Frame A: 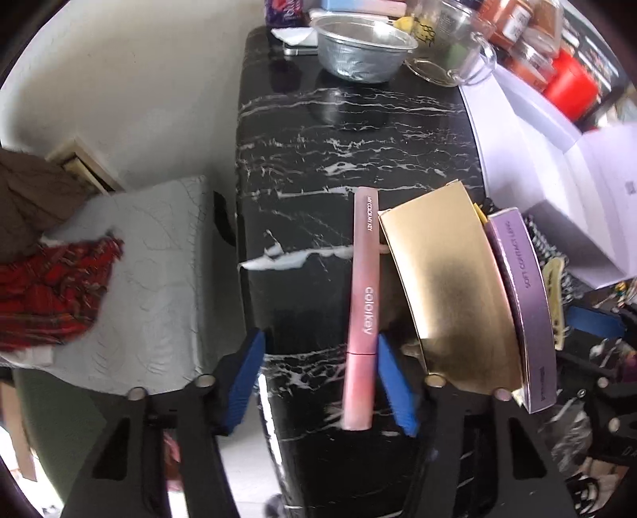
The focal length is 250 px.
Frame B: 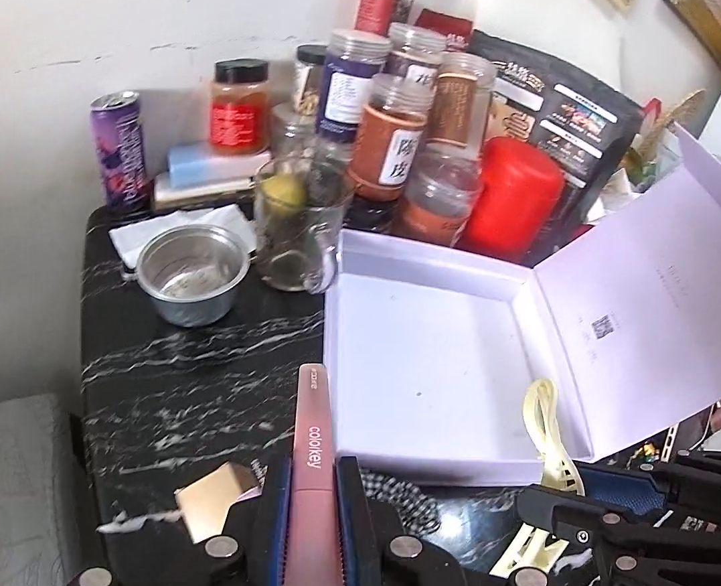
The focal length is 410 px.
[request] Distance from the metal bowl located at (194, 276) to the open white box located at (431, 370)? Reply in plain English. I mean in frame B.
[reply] The straight-line distance between the open white box located at (431, 370) and the metal bowl located at (194, 276) is 245 mm.
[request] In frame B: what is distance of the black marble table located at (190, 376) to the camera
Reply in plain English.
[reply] The black marble table located at (190, 376) lies at roughly 313 mm from the camera.
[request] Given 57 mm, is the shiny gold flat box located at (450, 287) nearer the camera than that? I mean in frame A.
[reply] nope
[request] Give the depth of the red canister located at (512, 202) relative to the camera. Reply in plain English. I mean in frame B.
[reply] Measured from the camera, the red canister located at (512, 202) is 425 mm away.
